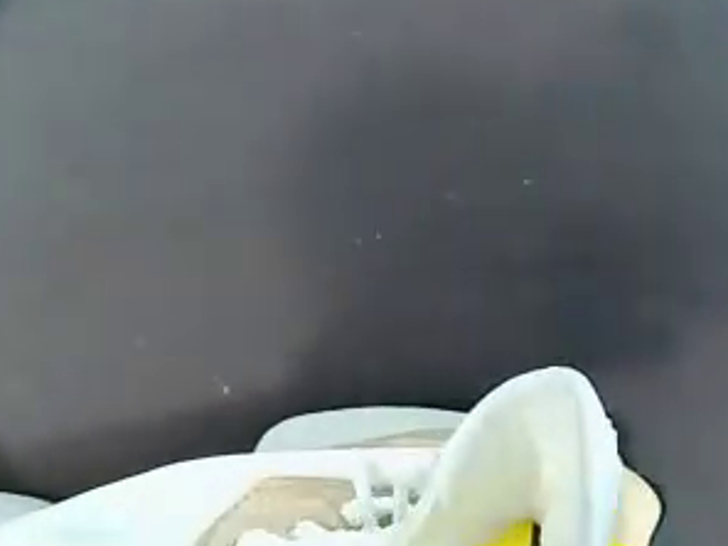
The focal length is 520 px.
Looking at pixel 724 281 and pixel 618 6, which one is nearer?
pixel 724 281

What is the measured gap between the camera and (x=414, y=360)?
6.70 inches

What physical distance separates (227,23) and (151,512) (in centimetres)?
18.7

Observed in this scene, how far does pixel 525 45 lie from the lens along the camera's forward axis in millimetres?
195

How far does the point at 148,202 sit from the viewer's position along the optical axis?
0.189m

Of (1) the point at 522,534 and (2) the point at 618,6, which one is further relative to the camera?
(2) the point at 618,6

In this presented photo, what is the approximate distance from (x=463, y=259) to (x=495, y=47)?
9.1cm

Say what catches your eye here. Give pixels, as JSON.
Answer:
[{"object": "thin white tongue", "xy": [554, 439]}]

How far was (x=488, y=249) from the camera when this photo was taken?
0.578 ft

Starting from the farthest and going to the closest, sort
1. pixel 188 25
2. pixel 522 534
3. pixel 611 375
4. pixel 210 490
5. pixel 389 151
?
pixel 188 25 → pixel 389 151 → pixel 611 375 → pixel 210 490 → pixel 522 534

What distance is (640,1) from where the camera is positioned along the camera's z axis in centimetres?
19.9

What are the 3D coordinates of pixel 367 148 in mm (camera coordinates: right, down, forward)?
(0, -45, 187)

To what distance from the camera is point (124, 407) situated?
0.174m

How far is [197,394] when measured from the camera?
17.3 centimetres

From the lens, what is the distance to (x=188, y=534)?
0.136 meters

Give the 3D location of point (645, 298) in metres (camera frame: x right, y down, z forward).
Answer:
(0.102, 0.008, 0.169)

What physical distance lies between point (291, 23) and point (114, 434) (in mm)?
171

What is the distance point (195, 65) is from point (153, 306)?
98 mm
